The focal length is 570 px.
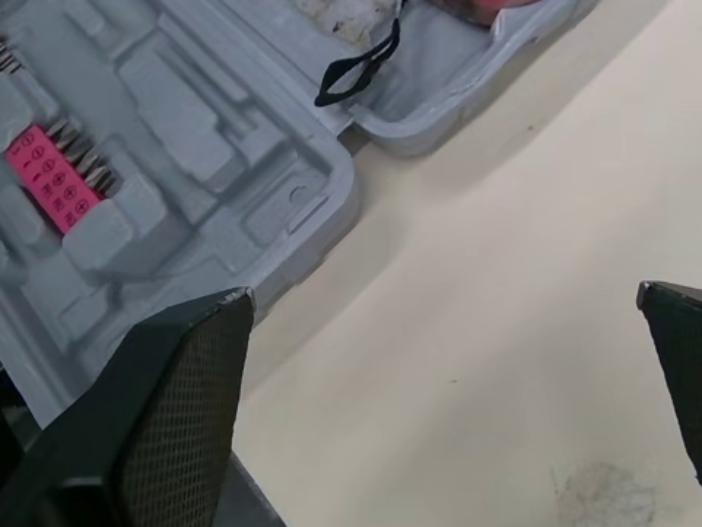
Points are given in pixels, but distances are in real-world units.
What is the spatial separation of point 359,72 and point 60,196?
0.110m

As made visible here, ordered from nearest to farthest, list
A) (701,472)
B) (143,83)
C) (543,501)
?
(701,472)
(543,501)
(143,83)

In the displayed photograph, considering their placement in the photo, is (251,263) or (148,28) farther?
(148,28)

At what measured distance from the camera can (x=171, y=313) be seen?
0.085m

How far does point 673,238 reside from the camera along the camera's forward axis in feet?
0.531

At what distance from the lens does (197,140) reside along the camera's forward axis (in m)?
0.194

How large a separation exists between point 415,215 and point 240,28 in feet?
0.311

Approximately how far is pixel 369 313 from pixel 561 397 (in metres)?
0.061

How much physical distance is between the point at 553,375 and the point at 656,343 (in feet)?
0.225

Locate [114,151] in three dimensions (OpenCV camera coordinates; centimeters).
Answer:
(-8.5, -4.1, 21.1)

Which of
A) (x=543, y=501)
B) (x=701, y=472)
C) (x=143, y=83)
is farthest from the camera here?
(x=143, y=83)

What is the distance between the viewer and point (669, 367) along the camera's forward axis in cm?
9.0

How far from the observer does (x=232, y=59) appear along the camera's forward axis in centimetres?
20.2

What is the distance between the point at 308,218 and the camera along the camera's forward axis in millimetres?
168

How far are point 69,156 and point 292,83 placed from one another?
8.4 cm

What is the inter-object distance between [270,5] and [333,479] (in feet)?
0.531

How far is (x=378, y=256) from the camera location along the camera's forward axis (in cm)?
18.3

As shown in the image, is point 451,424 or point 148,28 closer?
point 451,424

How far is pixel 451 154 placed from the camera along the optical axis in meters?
0.188

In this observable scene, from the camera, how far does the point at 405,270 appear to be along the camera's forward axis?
0.180m

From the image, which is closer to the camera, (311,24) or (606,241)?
(606,241)

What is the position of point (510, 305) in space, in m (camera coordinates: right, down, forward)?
(0.048, 0.013, 0.169)

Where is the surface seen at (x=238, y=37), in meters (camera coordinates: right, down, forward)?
(-0.040, -0.081, 0.204)
